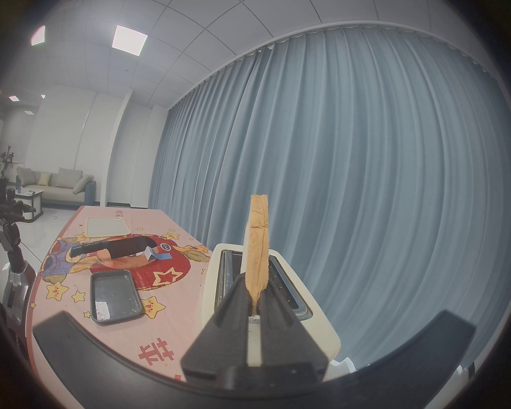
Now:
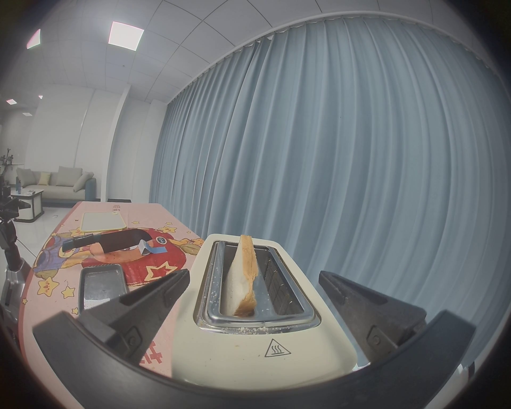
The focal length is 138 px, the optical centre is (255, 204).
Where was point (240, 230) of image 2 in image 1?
[240, 236]
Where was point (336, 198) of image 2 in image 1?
[333, 206]
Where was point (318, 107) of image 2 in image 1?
[316, 118]
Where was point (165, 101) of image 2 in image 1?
[166, 106]
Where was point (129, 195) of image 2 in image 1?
[128, 199]
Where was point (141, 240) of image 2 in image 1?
[147, 247]
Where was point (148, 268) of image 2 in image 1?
[155, 273]
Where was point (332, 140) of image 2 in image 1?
[329, 150]
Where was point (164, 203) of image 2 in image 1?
[164, 208]
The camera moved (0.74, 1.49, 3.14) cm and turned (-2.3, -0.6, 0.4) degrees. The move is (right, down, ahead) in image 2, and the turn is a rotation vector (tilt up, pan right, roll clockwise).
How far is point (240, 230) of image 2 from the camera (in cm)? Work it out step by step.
Same point in image 1: (240, 236)
Lens distortion: small
Corrected for the turn = (240, 236) rotated by (2.3, 0.6, -0.4) degrees = (242, 230)
Parallax in x = 242 - 240 = 2 px, too small to triangulate
Depth ≈ 113.5 cm
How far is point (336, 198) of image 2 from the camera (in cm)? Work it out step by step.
Same point in image 1: (333, 206)
Lens distortion: too large to triangulate
Depth ≈ 69.1 cm
